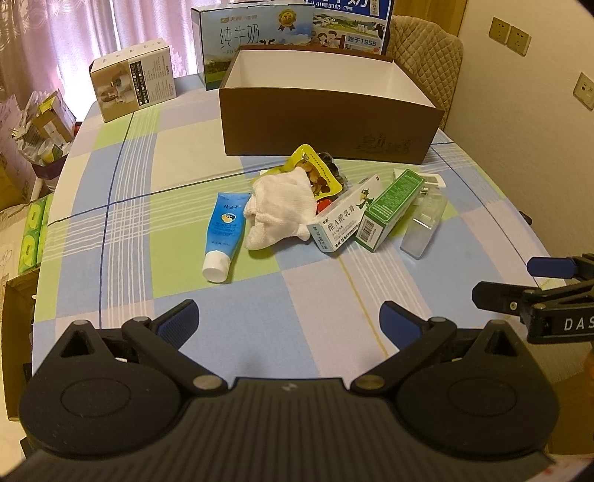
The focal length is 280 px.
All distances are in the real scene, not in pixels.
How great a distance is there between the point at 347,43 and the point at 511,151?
0.685 metres

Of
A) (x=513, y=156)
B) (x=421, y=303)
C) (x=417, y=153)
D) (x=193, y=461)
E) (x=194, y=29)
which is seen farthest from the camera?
(x=513, y=156)

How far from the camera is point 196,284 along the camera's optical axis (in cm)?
29.0

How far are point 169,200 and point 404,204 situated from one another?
0.310 m

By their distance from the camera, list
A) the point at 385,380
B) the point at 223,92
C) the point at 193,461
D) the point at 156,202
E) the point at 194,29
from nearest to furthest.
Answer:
1. the point at 193,461
2. the point at 385,380
3. the point at 223,92
4. the point at 156,202
5. the point at 194,29

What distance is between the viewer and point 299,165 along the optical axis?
346 mm

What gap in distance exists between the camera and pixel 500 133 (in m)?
0.737

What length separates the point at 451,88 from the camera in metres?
0.845

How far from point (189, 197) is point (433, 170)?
0.406 meters

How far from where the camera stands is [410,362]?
0.066 meters

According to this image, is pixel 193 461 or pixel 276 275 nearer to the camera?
pixel 193 461

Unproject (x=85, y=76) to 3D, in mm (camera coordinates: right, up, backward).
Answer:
(-1118, 876, -1013)

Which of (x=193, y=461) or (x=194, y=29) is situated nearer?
(x=193, y=461)

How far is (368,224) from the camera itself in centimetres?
30.1

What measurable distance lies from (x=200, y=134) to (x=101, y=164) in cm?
19.5

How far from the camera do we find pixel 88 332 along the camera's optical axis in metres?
0.071

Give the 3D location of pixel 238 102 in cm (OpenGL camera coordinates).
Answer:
(-7.0, 18.3, -34.4)

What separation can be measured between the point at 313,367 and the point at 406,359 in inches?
7.84

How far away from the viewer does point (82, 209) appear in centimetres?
34.5

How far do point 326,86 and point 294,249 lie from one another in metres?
0.426

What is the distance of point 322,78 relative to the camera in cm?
53.6

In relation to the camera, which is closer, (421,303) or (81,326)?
(81,326)

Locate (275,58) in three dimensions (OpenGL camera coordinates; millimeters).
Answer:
(-29, 374, -495)
